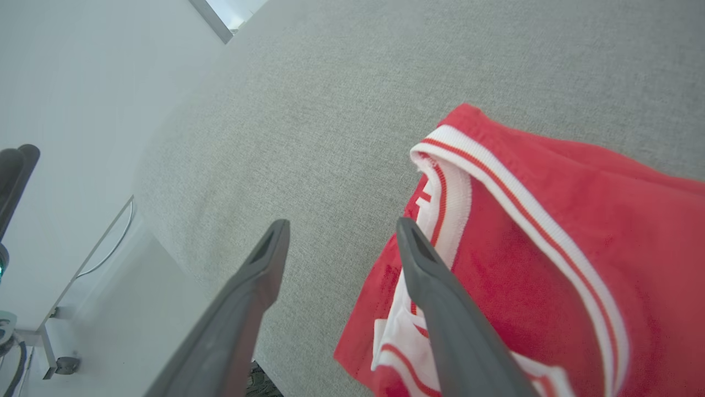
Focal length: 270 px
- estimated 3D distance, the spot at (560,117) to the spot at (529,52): 7cm
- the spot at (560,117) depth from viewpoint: 16cm
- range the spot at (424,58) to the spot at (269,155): 17cm
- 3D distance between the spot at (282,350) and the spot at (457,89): 23cm
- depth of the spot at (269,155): 27cm
